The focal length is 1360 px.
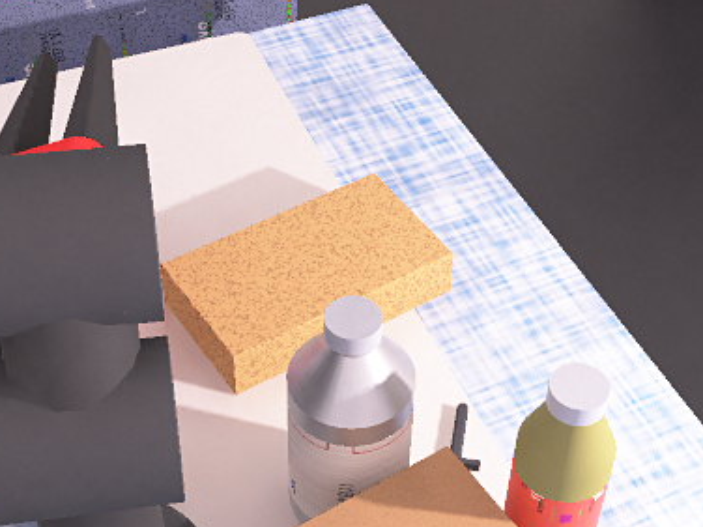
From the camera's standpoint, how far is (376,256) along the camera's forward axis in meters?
0.889

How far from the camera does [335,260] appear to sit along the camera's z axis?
886mm

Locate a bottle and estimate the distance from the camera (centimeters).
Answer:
[563,475], 67.8 centimeters

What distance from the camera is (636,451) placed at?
2.724 ft

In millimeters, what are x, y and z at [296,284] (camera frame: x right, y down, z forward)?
(-35, 14, 870)

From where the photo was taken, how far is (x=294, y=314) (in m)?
0.852

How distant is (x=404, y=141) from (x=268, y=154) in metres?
0.103

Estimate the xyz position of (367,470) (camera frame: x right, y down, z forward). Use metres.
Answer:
(0.009, 0.111, 0.730)

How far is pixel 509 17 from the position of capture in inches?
95.01

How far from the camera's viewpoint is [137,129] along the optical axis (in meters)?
1.028

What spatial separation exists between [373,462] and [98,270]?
22.3cm

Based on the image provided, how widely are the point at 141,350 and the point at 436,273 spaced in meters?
0.316

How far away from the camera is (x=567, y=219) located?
205.7 centimetres

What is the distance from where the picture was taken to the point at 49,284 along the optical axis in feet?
1.860
